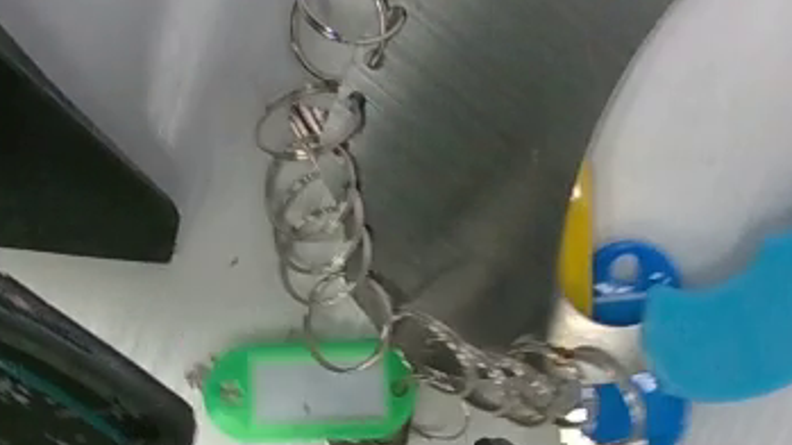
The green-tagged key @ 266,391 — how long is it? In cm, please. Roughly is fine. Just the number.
5
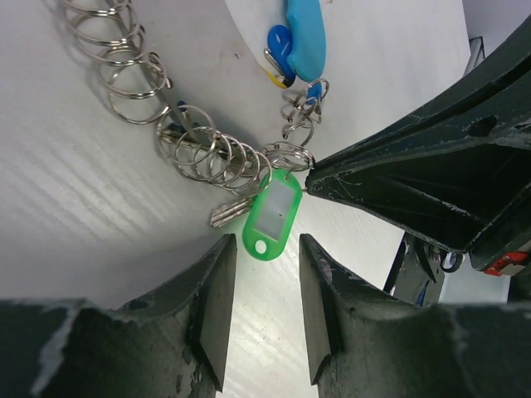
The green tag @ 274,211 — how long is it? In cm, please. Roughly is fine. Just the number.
4
